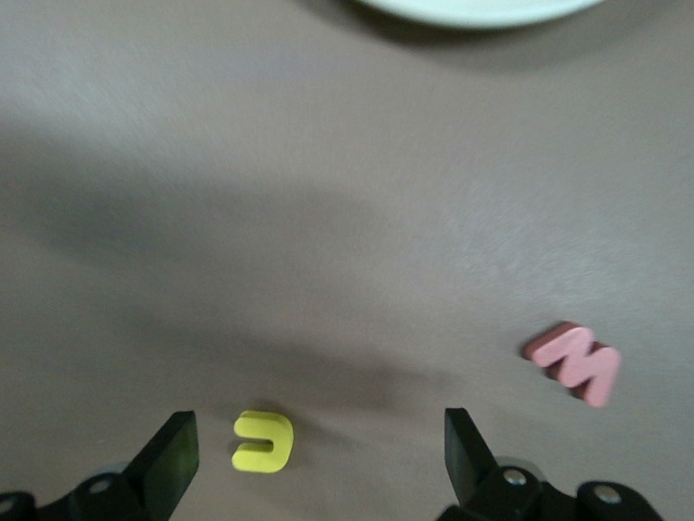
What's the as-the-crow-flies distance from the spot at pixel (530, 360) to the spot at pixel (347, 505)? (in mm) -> It comes to 102 mm.
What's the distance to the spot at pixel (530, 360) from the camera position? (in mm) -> Somewhere near 178 mm.
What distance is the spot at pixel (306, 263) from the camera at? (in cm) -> The camera is 17.8 cm from the spot at pixel (306, 263).
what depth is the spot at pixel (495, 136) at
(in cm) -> 17.2 cm.
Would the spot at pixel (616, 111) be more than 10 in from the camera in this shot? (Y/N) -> N
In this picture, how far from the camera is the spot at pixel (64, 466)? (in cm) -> About 18.7 cm.
